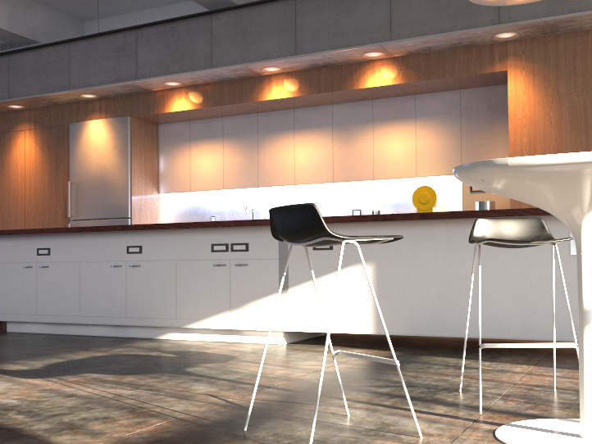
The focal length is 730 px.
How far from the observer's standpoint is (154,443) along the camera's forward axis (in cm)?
249

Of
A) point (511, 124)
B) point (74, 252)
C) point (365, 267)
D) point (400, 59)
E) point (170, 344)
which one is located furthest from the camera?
point (400, 59)

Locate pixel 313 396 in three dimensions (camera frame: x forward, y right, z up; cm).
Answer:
(335, 8, -81)

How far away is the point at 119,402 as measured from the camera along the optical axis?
325cm

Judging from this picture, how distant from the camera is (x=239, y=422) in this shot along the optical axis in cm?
282

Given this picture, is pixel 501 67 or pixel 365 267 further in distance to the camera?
pixel 501 67

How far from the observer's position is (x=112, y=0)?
9217mm

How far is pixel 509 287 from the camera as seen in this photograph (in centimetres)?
480

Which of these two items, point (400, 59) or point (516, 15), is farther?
point (400, 59)

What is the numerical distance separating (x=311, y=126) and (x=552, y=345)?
18.6 ft

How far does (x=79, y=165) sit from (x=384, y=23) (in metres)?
4.33

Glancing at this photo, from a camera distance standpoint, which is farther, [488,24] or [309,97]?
[309,97]

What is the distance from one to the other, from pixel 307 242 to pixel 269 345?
10.2ft

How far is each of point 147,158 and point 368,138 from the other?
2871mm

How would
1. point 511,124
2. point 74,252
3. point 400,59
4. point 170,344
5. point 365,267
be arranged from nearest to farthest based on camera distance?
point 365,267 → point 170,344 → point 74,252 → point 511,124 → point 400,59

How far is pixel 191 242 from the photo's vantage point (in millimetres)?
5906

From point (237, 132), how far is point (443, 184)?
2.58 m

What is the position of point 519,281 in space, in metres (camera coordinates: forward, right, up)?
(4.78, 1.47, -0.39)

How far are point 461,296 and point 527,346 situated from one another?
1881 millimetres

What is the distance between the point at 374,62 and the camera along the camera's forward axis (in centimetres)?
755

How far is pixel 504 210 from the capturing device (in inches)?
186

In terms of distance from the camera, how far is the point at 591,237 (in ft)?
8.27

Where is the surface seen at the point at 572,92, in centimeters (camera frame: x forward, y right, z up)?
(669, 252, 117)
